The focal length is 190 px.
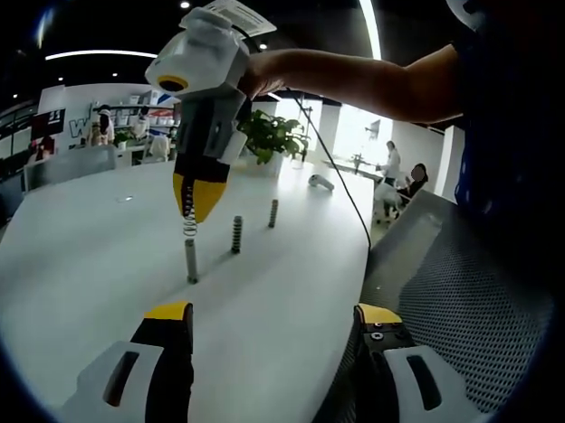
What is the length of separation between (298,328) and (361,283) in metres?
0.139

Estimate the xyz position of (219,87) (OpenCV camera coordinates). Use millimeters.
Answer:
(-49, -100, 123)

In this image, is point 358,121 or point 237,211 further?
point 358,121

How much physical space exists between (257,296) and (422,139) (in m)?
5.348

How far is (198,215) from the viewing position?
173 mm

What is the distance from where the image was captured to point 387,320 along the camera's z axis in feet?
0.268

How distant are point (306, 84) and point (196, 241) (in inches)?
11.36

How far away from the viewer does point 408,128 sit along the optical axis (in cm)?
381.3

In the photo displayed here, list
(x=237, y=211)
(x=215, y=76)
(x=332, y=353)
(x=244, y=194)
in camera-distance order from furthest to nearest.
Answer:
1. (x=244, y=194)
2. (x=237, y=211)
3. (x=332, y=353)
4. (x=215, y=76)

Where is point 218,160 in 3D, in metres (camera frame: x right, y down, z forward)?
(-0.055, -0.045, 0.156)

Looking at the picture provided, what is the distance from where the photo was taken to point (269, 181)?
844 millimetres

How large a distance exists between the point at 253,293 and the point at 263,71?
0.821 feet

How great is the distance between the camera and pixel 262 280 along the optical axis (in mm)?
242

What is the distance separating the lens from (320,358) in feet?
0.463

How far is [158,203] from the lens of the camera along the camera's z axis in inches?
16.42

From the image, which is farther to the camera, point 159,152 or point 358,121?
point 358,121

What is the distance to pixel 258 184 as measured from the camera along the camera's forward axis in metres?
0.753

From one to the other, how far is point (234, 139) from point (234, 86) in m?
0.047

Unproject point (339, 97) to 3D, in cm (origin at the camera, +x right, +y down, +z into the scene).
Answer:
(7.5, -15.1, 21.3)

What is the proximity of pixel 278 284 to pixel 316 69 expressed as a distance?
0.900 feet

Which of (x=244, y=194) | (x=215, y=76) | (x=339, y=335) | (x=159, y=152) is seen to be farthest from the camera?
(x=159, y=152)

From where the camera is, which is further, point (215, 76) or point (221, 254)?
point (221, 254)

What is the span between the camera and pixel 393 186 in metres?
3.188
